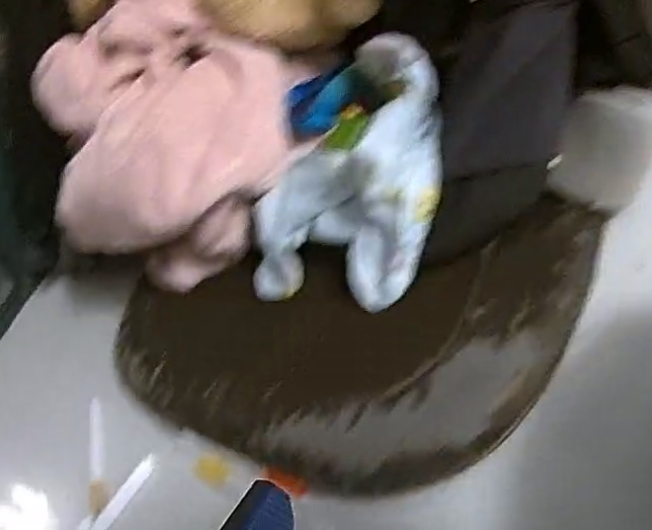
Prompt: Of point (205, 34) and point (642, 255), which sits deeper in the scene?
Response: point (205, 34)

Prompt: Give me the range from the camera to point (618, 442). Give it in cm. Round it. Just the number.
Response: 31

Prompt: What's the range from the camera to point (189, 471) in cm? Round it. Just the number.
Response: 44

Prompt: Of point (165, 196) and point (15, 388), which sits deeper in the scene?
Response: point (15, 388)

Prompt: distance from camera to point (119, 159) in cm? Round it. Just the number.
Response: 43

Prompt: Now find how far point (165, 196) is from point (119, 159). Give it in cm. Round it. Just the number.
Response: 4

